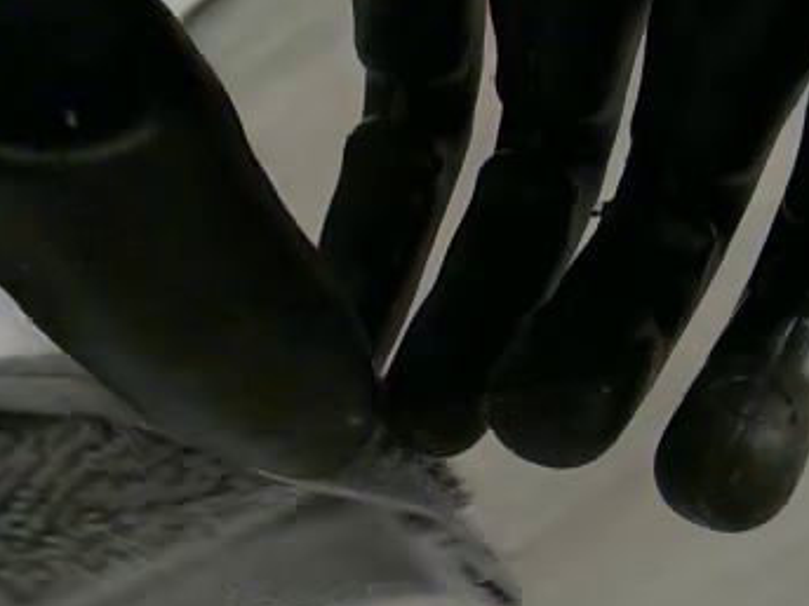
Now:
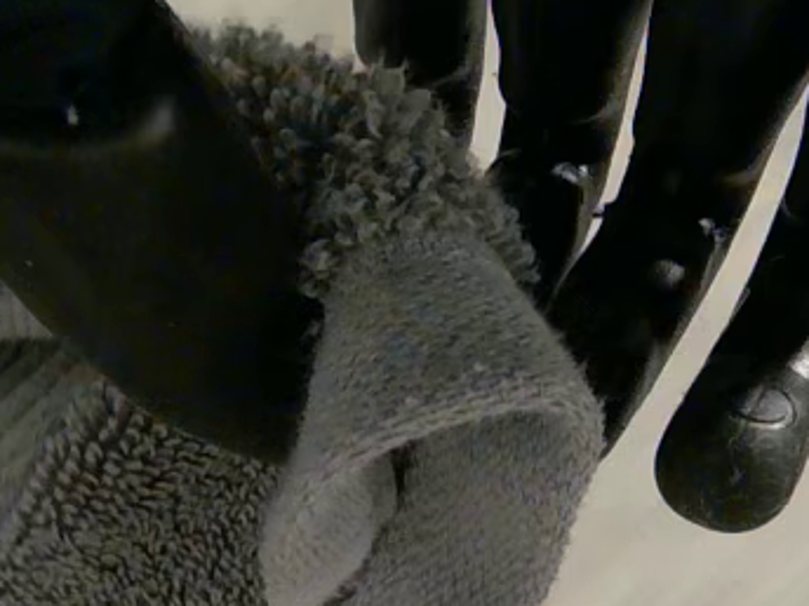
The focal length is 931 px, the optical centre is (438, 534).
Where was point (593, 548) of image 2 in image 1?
out of view
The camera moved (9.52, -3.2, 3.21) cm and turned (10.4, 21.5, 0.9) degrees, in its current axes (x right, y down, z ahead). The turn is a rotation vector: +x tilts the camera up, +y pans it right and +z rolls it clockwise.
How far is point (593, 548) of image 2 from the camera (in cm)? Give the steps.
Match in image 1: out of view, so can't triangulate
Depth by eye ≈ 61.8 cm
